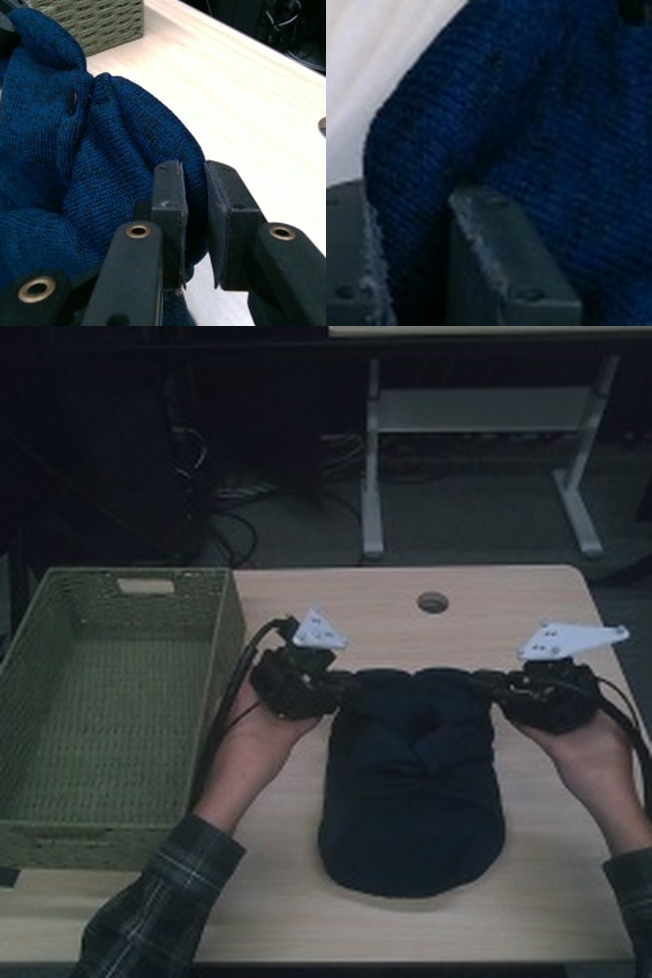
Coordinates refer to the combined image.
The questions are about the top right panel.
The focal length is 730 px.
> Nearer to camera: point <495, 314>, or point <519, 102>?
point <495, 314>
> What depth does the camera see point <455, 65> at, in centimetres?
9.5
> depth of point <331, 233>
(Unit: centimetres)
8.5
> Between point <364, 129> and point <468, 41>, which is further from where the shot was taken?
point <364, 129>
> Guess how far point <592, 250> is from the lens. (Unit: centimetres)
11.0
